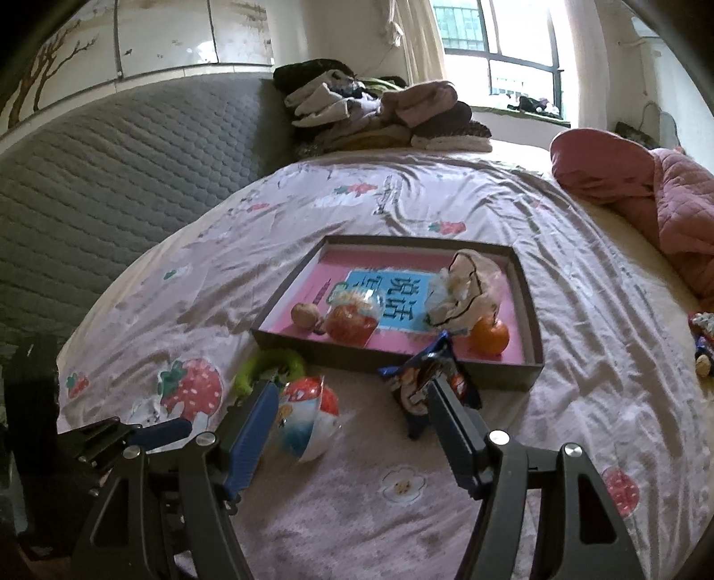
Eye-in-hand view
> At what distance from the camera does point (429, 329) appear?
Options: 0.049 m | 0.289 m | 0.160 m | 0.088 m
0.289 m
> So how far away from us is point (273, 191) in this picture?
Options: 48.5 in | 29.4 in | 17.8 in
29.4 in
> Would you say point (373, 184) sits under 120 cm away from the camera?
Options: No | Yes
Yes
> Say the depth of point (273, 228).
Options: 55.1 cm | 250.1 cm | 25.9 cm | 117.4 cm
55.1 cm
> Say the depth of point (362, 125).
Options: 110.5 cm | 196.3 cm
110.5 cm
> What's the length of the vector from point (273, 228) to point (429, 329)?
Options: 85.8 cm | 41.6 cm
41.6 cm
